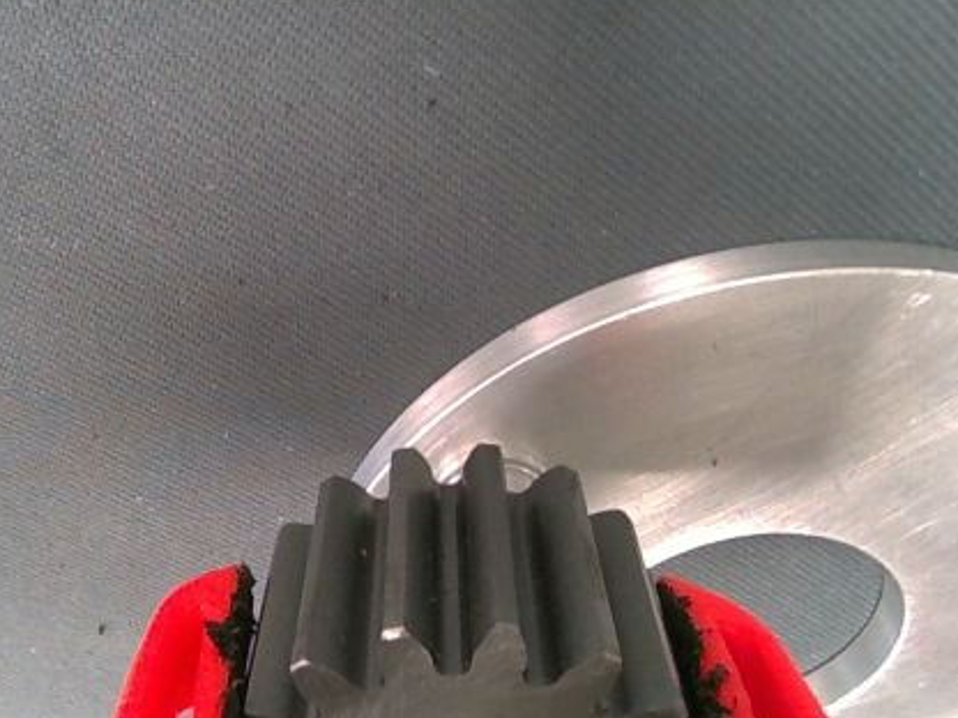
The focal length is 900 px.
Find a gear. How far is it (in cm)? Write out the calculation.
Position in the image: (468, 705)
Edges: (249, 683), (672, 671)
Span in the image = √((672 − 249)² + (683 − 671)²) = 423 px
Physical span ≈ 3.6 cm
Distance from the camera = focal length × physical span / span in the image = 900 × 3.6 / 423 = 7.7 cm
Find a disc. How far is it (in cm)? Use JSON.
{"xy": [878, 399], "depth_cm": 11.3}
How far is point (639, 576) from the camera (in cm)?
8.5
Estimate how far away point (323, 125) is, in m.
0.10
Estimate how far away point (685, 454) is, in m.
0.12
